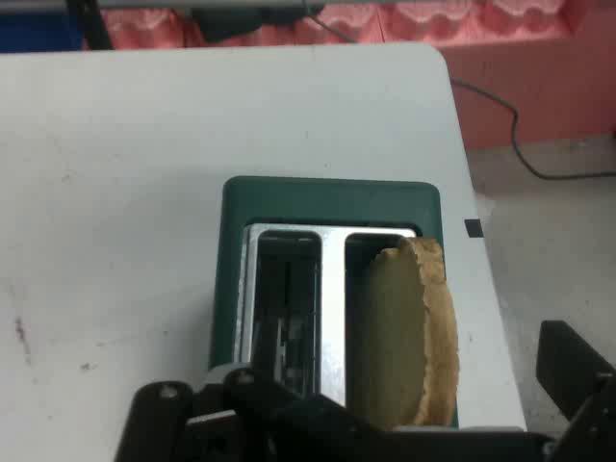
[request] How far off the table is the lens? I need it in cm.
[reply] 45.4 centimeters.
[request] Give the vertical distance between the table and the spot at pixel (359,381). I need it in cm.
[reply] 12.2 centimeters.
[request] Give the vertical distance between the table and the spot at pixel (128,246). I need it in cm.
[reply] 0.0 centimeters.
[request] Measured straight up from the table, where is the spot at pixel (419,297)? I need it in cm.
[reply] 20.9 centimeters.
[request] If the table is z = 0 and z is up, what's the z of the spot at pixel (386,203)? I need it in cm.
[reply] 16.4 centimeters.
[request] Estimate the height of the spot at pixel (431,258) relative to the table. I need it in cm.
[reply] 20.8 centimeters.
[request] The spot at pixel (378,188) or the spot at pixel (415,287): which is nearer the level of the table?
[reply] The spot at pixel (378,188).
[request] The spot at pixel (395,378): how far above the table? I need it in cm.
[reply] 17.5 centimeters.
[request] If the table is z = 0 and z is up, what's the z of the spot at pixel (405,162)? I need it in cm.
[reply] 0.0 centimeters.
